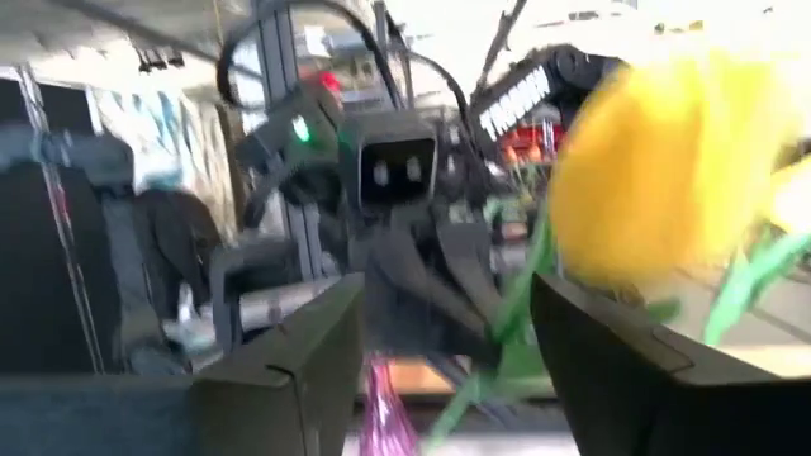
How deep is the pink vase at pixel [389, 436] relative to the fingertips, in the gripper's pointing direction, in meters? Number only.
0.223

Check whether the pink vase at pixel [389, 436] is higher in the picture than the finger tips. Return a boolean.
false

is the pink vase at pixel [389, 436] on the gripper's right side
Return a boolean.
false

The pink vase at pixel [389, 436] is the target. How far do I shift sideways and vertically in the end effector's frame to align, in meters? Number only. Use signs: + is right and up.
(-0.025, -0.296)

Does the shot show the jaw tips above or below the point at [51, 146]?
below

